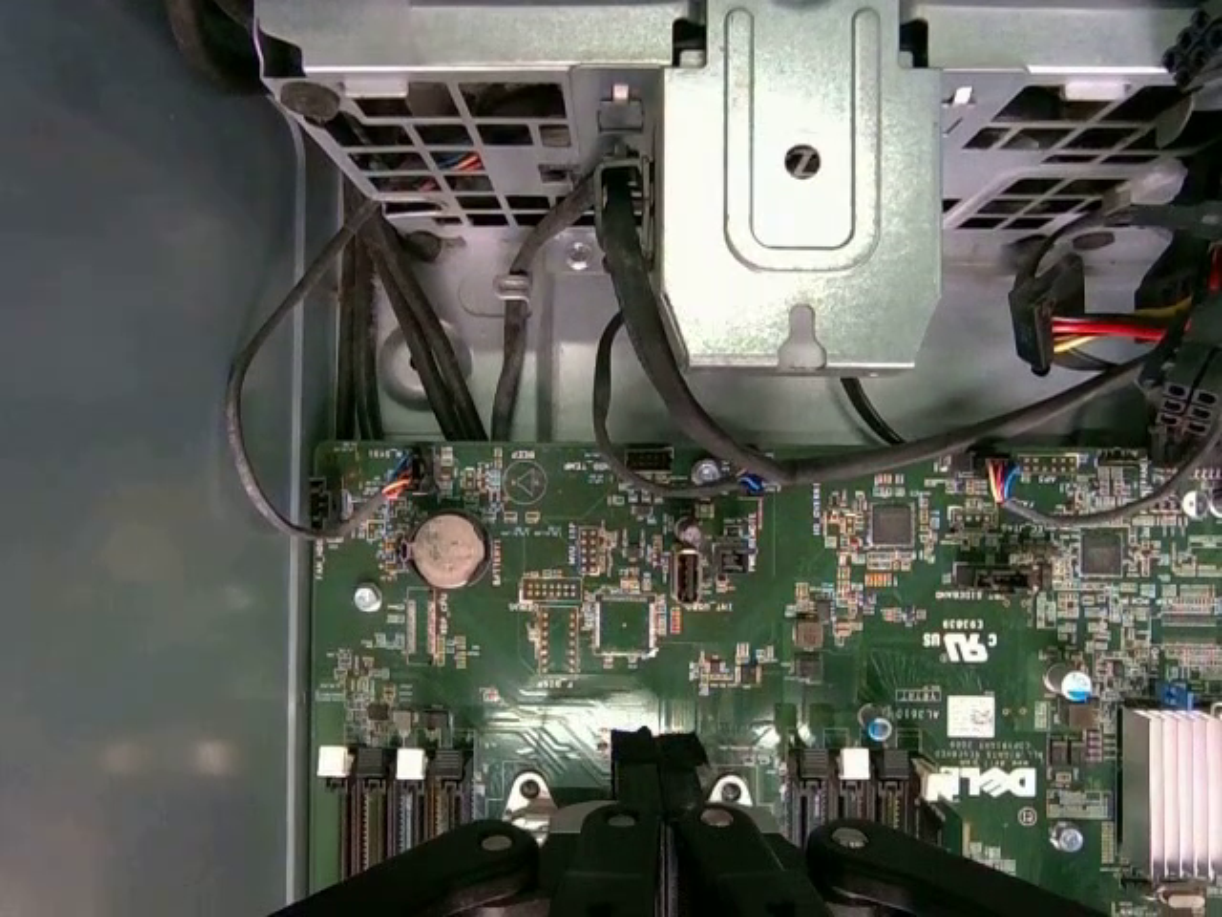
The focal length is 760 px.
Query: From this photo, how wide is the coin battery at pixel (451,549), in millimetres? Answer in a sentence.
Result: To grasp the coin battery at pixel (451,549), the gripper must open about 22 mm.
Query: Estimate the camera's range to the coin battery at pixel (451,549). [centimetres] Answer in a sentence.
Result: The camera is separated from the coin battery at pixel (451,549) by 20.6 cm.
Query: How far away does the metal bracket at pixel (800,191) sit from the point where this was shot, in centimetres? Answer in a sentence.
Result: From where the picture was taken, the metal bracket at pixel (800,191) is about 12.9 cm away.
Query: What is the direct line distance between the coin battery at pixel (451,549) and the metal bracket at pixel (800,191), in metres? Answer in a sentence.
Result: A straight line from the coin battery at pixel (451,549) to the metal bracket at pixel (800,191) would be 0.128 m long.
